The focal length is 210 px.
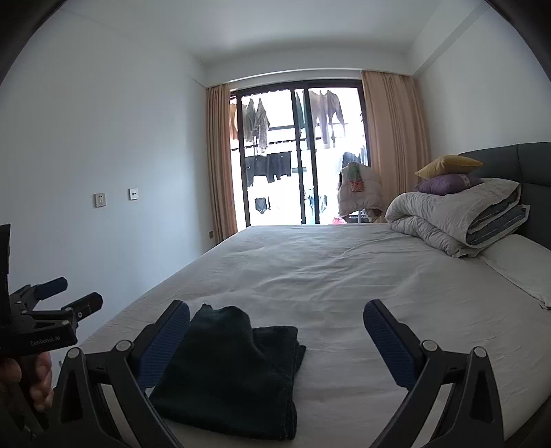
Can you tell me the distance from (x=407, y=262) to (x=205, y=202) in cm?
219.4

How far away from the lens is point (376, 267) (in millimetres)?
766

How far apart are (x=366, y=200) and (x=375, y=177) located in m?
0.31

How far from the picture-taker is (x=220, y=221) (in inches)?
100.44

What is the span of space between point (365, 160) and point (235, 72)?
2.00m

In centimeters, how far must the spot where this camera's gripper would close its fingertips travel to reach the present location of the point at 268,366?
24.7

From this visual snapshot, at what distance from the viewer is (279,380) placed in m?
0.26

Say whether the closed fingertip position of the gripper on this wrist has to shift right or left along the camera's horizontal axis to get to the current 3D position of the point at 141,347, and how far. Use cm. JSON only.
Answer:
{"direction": "left", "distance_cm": 5.5}

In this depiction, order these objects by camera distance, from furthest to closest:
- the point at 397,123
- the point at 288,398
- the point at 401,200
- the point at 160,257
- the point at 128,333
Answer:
the point at 397,123 → the point at 160,257 → the point at 401,200 → the point at 128,333 → the point at 288,398

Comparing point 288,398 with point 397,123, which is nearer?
point 288,398

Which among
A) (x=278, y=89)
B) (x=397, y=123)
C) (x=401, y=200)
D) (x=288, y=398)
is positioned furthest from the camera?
(x=278, y=89)

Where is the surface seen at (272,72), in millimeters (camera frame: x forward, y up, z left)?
(1958, 1992, 35)

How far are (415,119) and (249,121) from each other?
2.21m

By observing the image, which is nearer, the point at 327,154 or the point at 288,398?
the point at 288,398

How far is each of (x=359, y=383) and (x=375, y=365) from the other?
56 millimetres

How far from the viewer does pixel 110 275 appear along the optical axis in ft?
3.48

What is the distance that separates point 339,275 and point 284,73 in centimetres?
259.6

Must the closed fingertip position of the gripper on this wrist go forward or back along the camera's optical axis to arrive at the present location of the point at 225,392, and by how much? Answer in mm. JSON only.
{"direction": "forward", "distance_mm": 123}

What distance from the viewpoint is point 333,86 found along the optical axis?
2.19 m

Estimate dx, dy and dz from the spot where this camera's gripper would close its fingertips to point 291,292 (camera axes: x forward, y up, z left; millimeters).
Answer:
(505, -129, -46)

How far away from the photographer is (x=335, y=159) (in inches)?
98.88

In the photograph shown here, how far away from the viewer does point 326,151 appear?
2510 millimetres

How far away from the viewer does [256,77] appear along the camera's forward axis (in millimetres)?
2136

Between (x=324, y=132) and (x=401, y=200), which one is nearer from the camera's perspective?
(x=401, y=200)

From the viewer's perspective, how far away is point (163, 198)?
64.72 inches

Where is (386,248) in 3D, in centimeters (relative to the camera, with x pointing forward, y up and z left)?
(97.1, -5.2, -55.9)

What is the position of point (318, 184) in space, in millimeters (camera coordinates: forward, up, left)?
(2571, 677, -531)
